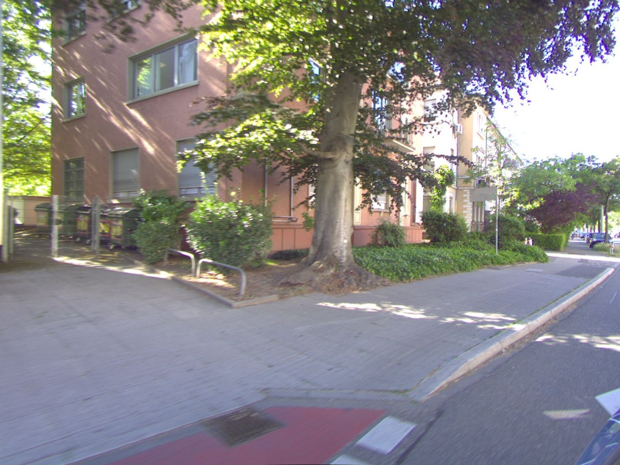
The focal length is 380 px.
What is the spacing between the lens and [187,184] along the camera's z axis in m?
12.8

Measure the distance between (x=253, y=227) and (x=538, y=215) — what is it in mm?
27103

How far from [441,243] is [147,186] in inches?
468

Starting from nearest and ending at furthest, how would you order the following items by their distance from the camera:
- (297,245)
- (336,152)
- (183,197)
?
(336,152) → (183,197) → (297,245)

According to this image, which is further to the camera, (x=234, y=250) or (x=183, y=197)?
(x=183, y=197)

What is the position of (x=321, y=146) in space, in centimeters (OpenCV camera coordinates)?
(28, -195, 906)

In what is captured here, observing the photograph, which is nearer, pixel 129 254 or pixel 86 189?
pixel 129 254

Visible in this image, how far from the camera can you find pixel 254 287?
7.52 metres

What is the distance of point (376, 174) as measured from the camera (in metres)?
9.74

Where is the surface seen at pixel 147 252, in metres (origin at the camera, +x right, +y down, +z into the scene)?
(-4.32, 0.50, 10.22)

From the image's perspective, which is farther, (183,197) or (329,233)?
(183,197)

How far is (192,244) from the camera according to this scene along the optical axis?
27.4 feet

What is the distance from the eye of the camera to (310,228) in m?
9.39

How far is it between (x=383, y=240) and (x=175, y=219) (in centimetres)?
779

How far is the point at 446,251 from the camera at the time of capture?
13.6 meters

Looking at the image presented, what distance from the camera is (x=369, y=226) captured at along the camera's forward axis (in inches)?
656

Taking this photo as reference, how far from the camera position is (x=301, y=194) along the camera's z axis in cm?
1370

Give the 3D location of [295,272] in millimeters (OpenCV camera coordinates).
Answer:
(-308, 814, 8211)

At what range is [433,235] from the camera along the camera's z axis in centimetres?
1722

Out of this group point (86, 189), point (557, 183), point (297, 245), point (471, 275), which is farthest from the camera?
point (557, 183)

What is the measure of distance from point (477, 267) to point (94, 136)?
1567cm

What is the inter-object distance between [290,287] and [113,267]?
4.78m

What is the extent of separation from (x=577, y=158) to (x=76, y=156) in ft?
117
